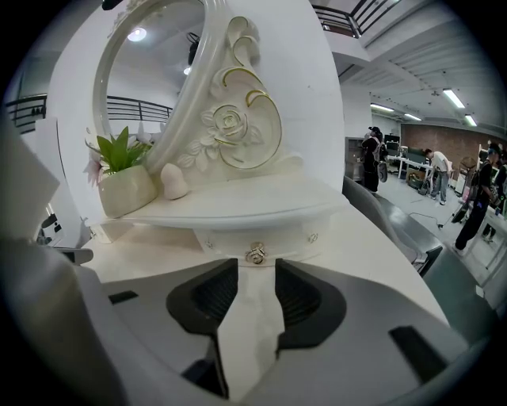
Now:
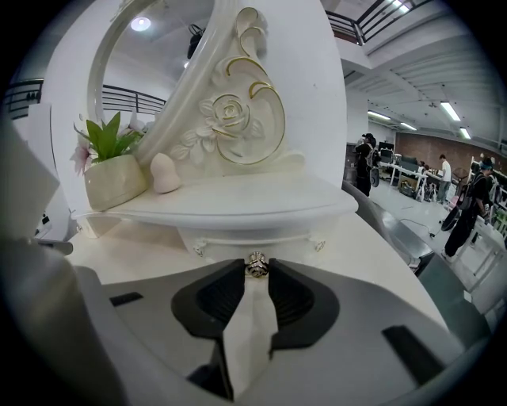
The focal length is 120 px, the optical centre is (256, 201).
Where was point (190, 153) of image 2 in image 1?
[196, 161]
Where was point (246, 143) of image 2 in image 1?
[246, 149]
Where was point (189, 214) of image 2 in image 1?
[198, 217]
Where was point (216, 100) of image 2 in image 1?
[216, 111]
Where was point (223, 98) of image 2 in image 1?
[221, 109]
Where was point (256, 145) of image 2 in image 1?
[255, 150]
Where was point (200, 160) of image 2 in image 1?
[205, 167]
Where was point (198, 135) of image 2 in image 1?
[202, 145]
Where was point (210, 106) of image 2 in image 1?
[211, 117]
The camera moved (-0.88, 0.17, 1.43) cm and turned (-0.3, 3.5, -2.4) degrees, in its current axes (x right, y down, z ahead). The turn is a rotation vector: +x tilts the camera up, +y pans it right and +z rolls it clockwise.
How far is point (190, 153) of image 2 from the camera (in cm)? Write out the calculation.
Match in image 1: (196, 161)
Lens distortion: too large to triangulate
Depth by eye: about 19.0 cm
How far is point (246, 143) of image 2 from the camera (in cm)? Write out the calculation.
Match in image 1: (246, 149)
Lens distortion: small
Corrected for the turn = (246, 149) rotated by (0.3, -3.5, 2.4) degrees = (241, 147)
Disparity in x = 241 - 246 = -5 px, too small to triangulate
Depth by eye: about 18.0 cm
